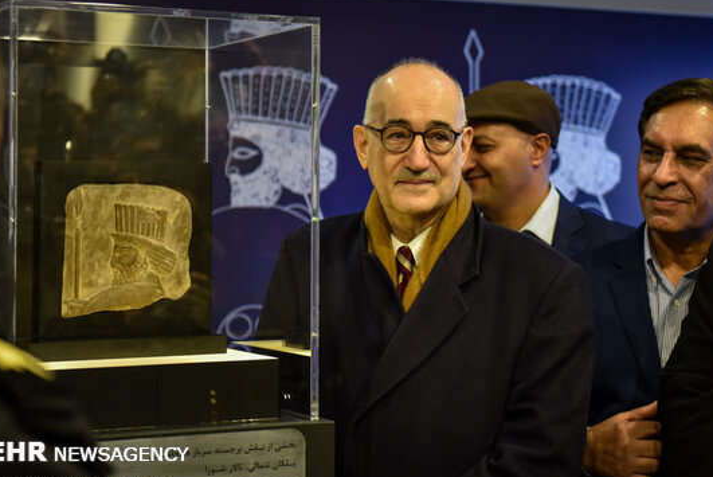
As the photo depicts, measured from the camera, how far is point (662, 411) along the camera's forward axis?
6.47 feet

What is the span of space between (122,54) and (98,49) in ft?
0.13

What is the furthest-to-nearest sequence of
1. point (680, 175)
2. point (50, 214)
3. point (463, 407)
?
point (680, 175) → point (463, 407) → point (50, 214)

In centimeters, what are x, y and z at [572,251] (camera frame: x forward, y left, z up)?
(279, -63, -4)

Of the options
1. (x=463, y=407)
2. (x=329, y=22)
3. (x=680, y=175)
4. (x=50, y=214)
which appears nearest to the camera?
(x=50, y=214)

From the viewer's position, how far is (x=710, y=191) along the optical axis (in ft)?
7.42

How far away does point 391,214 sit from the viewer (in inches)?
79.8

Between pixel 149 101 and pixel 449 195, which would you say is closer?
pixel 149 101

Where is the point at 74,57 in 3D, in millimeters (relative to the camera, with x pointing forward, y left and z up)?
(1567, 459, 295)

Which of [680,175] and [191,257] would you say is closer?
[191,257]

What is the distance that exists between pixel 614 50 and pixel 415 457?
237 centimetres

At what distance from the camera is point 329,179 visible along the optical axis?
11.2 feet

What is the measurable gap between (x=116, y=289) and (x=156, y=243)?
10cm

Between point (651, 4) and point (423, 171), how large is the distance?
7.74 feet

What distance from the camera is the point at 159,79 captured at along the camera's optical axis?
5.37ft

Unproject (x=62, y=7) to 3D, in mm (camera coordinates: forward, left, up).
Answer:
(1516, 463, 364)

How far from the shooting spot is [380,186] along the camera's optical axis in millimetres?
2022

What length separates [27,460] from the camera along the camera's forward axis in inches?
26.1

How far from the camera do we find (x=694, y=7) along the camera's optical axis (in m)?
3.97

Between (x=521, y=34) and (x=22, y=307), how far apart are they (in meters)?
2.53

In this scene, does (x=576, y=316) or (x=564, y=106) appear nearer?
(x=576, y=316)

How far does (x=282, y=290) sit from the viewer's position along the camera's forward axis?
5.50 feet

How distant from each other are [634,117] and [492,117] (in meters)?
1.07
